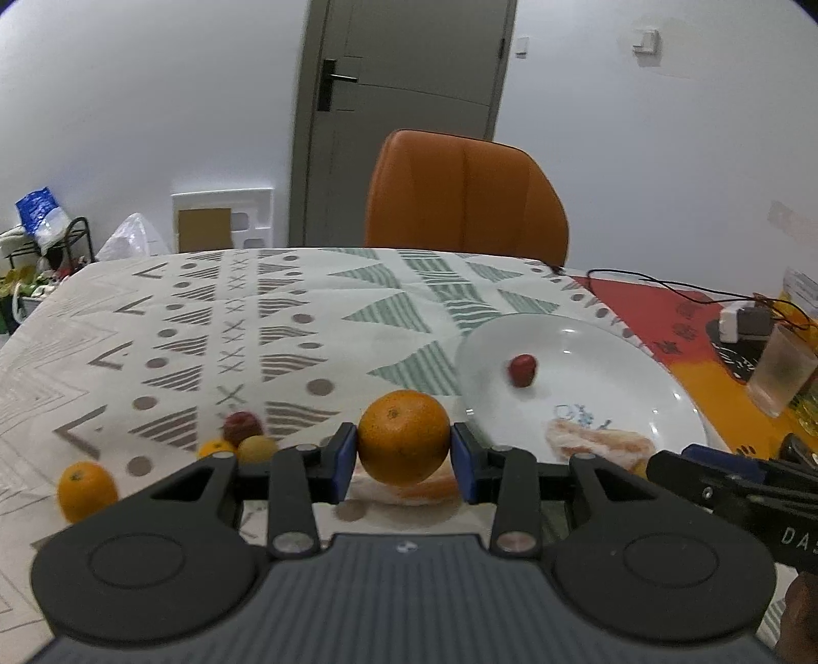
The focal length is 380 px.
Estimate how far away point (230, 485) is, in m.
0.080
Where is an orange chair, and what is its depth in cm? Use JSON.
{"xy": [466, 199], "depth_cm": 78.2}
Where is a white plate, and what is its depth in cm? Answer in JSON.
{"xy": [639, 378], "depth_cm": 29.5}
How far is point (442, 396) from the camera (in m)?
0.279
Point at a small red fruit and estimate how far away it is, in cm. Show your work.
Location: (523, 371)
Opposite edges: (522, 354), (522, 387)
Size in pixels = 387 - 354 = 33 px
True size ≈ 2.6 cm
Distance from the camera = focal length · true size / size in pixels = 380 · 2.6 / 33 = 29.9 cm
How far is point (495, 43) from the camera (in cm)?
132.2
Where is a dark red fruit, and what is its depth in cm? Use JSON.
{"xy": [241, 427], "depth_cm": 20.6}
